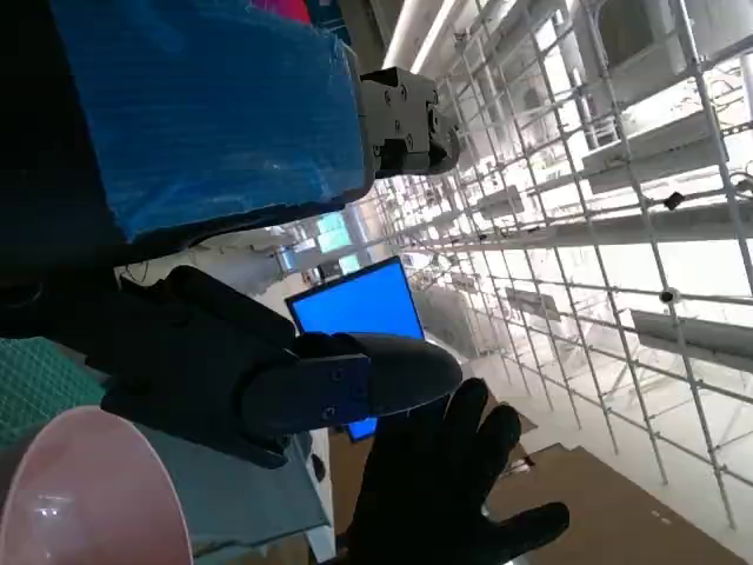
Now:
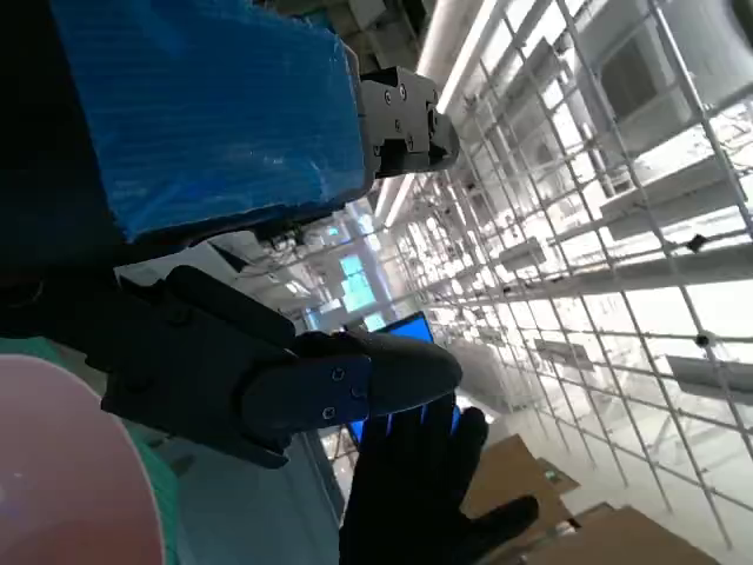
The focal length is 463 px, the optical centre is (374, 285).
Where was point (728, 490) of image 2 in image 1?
[672, 435]
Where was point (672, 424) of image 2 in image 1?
[628, 373]
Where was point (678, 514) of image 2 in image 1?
[623, 455]
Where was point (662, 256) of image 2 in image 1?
[639, 212]
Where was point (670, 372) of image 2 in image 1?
[632, 325]
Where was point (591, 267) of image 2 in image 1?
[567, 219]
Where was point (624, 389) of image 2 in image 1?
[586, 339]
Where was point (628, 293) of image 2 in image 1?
[602, 247]
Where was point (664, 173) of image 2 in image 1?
[650, 127]
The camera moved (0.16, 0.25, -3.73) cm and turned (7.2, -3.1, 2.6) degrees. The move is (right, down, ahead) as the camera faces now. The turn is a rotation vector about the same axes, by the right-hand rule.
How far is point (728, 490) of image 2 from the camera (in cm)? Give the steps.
In image 1: (672, 435)
Lens distortion: small
Without the rotation = (672, 435) rotated by (-7.2, 3.1, -2.6) degrees = (734, 494)
Parallax in x = 734 - 728 = 6 px, too small to triangulate
Estimated depth ≈ 299.3 cm
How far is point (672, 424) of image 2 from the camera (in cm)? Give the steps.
In image 1: (628, 373)
Lens distortion: small
Without the rotation = (628, 373) rotated by (-7.2, 3.1, -2.6) degrees = (676, 426)
Parallax in x = 676 - 672 = 4 px, too small to triangulate
Estimated depth ≈ 337.5 cm
